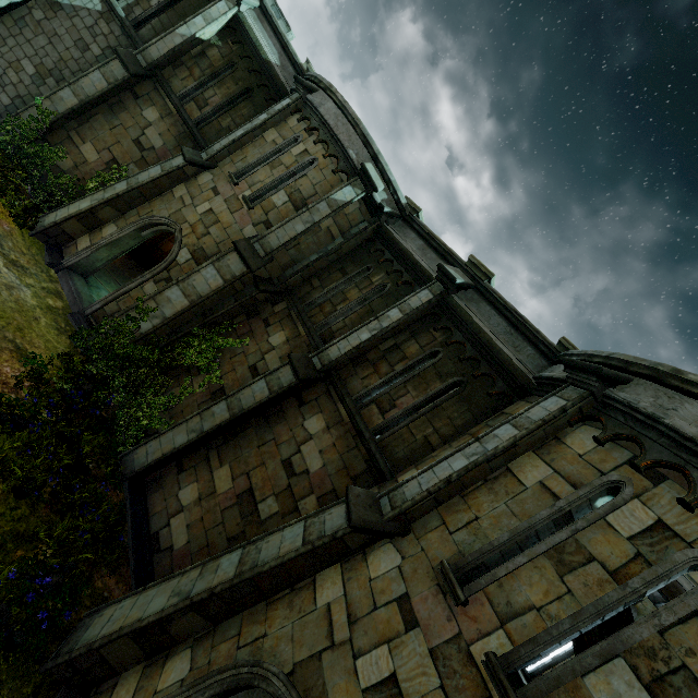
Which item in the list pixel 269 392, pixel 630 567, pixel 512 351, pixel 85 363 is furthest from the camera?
pixel 85 363

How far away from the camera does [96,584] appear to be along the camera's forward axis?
6730 millimetres

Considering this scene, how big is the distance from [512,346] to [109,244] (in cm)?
1221

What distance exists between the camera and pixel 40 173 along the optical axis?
1203 centimetres

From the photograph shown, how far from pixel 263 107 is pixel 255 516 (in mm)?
13758

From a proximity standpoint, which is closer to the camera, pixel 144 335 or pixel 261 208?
pixel 144 335

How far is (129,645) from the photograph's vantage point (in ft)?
18.1

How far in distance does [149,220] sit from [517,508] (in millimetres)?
12373

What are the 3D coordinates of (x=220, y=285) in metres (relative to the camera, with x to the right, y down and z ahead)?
(-3.84, -1.91, 10.45)

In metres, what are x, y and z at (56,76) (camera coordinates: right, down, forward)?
(-10.09, -9.37, 12.02)

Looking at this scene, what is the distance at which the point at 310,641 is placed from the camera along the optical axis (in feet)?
15.3

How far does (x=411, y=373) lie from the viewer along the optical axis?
28.2 feet

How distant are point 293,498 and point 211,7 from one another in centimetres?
1598

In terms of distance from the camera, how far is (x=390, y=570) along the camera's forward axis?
502 cm

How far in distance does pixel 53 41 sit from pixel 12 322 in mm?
10648

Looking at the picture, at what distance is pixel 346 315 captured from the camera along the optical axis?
33.2ft

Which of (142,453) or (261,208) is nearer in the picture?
(142,453)

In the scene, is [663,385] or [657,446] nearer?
[657,446]

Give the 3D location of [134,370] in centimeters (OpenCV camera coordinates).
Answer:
(-614, 61, 999)

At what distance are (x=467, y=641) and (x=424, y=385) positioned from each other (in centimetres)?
505

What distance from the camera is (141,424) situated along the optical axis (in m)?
9.52

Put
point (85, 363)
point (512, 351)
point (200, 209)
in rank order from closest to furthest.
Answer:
point (512, 351), point (85, 363), point (200, 209)

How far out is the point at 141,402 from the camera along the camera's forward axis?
9812 mm
